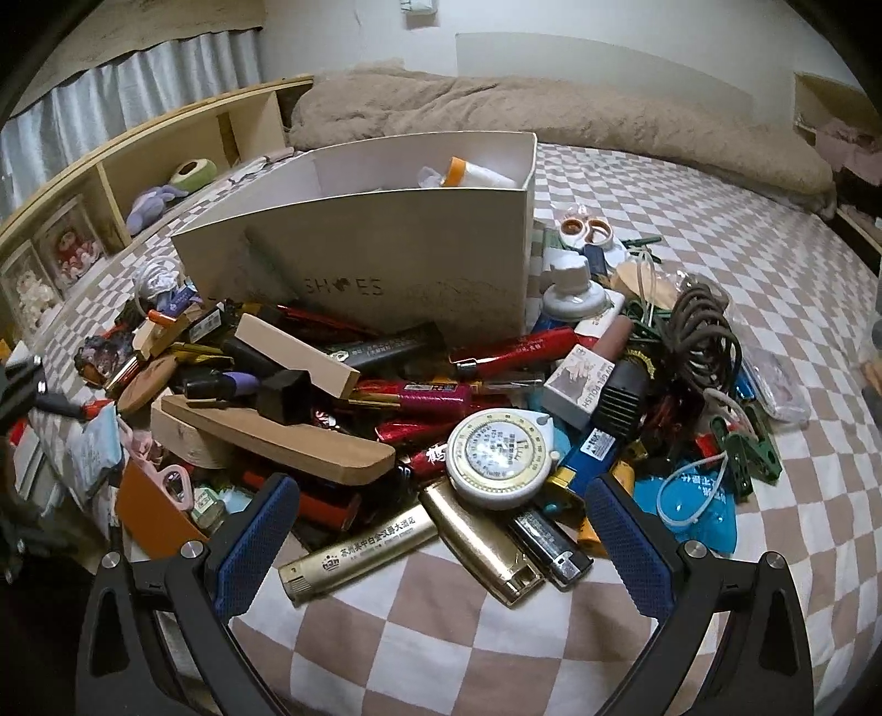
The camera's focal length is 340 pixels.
Range to the white cardboard shoe box at pixel column 386, row 265?
[1] 40.0 centimeters
[2] 79.9 centimeters
[3] 10.0 centimeters
[4] 20.0 centimeters

[4] 20.0 centimeters

Would you mind estimating how wide the round white tape measure at pixel column 499, row 457 is?
[1] 3.1 centimeters
[2] 5.4 centimeters

[2] 5.4 centimeters

How much is the distance from the checked sheet at pixel column 442, row 633 to the round white tape measure at pixel column 499, row 457?
[1] 8.7 centimeters
[2] 24.8 centimeters
[3] 14.7 centimeters
[4] 5.1 centimeters

[1] 8.7 centimeters

